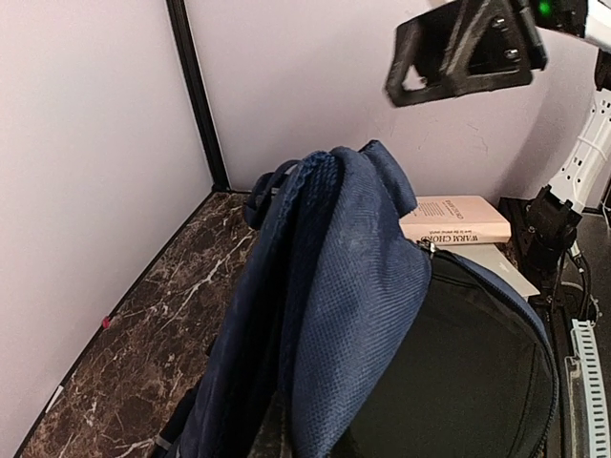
does the point at 228,67 sit closer to the lens than the point at 542,131 does No.
For my depth test, please say which of the point at 196,24 and the point at 65,299 is the farther object. The point at 196,24.
Estimate depth: the point at 309,27. Approximately 57.4cm.
